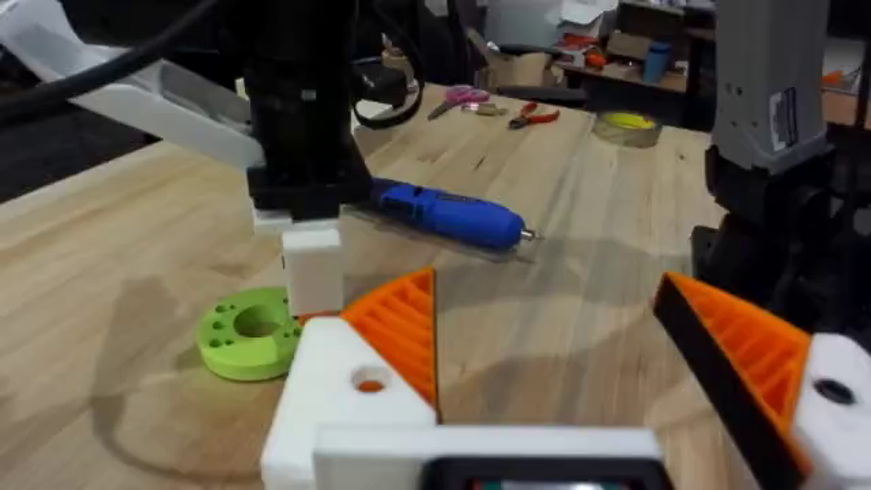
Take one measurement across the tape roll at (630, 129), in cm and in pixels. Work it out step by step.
Actual span: about 9.9 cm
Edge pixels: (595, 124), (658, 133)
Apparent span = sqrt((658 - 595)^2 + (133 - 124)^2) = 64 px
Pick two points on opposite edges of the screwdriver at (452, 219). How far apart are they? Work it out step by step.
Actual span: about 4.5 cm
Edge pixels: (448, 237), (458, 194)
Apparent span = sqrt((458 - 448)^2 + (237 - 194)^2) = 44 px
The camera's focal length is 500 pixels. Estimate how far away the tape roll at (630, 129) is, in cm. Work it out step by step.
Depth = focal length * actual span / apparent span = 500 * 9.9 / 64 = 77.3 cm
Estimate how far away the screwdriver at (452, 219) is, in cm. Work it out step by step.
Depth = focal length * actual span / apparent span = 500 * 4.5 / 44 = 51.1 cm
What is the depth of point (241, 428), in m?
0.321
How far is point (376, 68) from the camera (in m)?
0.845
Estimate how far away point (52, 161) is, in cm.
256.3
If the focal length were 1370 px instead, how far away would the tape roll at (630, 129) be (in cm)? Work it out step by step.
Depth = focal length * actual span / apparent span = 1370 * 9.9 / 64 = 211.9 cm
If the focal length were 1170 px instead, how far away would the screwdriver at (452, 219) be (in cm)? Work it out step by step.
Depth = focal length * actual span / apparent span = 1170 * 4.5 / 44 = 119.7 cm
